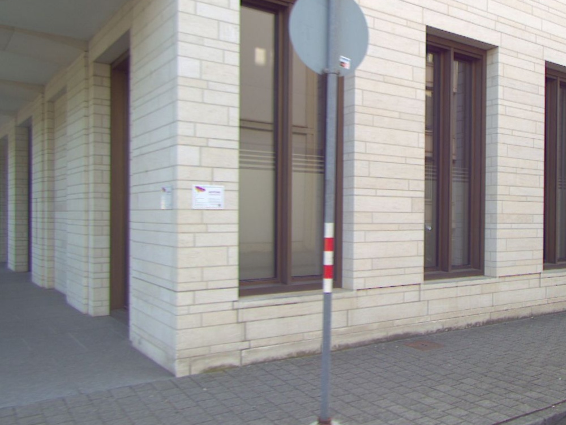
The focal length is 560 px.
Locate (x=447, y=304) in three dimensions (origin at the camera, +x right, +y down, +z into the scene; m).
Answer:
(2.08, 1.11, 6.80)

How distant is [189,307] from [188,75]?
1.99 meters

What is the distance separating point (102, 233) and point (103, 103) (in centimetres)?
175

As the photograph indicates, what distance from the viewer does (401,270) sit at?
6.43 m

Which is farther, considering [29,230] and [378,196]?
[29,230]

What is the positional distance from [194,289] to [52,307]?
4690mm

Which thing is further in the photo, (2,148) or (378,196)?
(2,148)

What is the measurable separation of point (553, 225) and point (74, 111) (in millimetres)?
7490

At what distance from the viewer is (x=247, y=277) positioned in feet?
19.4

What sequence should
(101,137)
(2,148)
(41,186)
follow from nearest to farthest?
(101,137), (41,186), (2,148)

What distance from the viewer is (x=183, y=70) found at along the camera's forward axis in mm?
5183

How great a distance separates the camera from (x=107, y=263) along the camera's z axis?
8.35 meters

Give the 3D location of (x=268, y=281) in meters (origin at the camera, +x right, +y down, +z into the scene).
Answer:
(-0.13, 0.70, 5.99)

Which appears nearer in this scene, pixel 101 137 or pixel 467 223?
pixel 467 223

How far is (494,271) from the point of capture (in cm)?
726

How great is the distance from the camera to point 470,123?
7430 mm

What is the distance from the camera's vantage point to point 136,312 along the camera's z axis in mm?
6114

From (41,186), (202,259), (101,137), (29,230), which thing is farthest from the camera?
(29,230)

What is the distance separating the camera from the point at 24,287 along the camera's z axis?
11.4 metres

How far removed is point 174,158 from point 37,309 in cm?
481

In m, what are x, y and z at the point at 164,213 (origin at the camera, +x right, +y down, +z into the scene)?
(-1.05, 0.01, 5.31)

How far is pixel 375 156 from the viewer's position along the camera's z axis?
6253 millimetres

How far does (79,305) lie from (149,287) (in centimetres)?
328
